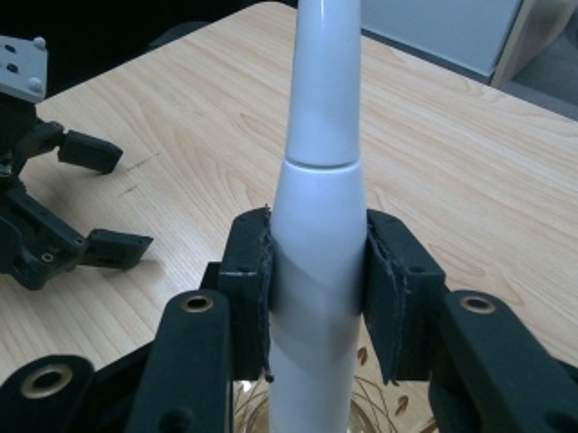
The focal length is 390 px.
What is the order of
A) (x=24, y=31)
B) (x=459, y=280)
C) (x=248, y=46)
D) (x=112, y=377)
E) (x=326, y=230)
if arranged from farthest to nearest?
(x=24, y=31), (x=248, y=46), (x=459, y=280), (x=326, y=230), (x=112, y=377)

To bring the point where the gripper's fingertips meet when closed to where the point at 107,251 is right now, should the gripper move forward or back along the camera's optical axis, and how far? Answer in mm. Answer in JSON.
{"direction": "forward", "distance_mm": 110}

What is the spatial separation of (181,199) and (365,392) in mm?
177

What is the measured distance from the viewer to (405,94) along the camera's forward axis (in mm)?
354

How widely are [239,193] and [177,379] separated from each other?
9.25 inches

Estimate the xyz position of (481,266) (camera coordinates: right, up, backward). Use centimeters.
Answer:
(11.8, -3.0, -24.2)

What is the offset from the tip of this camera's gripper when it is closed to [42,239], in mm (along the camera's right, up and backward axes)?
(-134, -3, -85)

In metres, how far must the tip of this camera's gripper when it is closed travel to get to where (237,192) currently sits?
0.180

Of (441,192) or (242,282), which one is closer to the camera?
(242,282)

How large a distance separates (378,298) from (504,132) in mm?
291

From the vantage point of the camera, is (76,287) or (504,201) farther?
(504,201)

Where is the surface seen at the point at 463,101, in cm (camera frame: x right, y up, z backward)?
(15.2, 10.0, -34.6)

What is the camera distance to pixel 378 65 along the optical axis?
1.264ft

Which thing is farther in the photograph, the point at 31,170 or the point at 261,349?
the point at 31,170

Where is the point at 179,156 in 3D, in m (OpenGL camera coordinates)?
(-0.088, 0.048, -0.311)

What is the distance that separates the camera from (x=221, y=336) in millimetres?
63

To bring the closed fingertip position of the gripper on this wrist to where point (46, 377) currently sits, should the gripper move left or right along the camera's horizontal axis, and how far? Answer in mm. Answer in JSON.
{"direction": "left", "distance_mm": 43}

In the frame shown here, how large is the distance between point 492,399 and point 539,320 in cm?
20.2

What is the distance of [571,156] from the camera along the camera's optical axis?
0.984 feet

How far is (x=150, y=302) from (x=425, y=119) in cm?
25.8

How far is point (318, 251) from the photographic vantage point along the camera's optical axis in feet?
0.289

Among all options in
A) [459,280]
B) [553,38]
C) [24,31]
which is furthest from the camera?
[553,38]

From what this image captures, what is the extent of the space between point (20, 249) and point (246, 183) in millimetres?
149

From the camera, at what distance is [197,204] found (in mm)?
279

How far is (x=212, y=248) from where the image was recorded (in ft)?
0.836

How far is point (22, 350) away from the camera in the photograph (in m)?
0.215

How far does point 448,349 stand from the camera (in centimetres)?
6.7
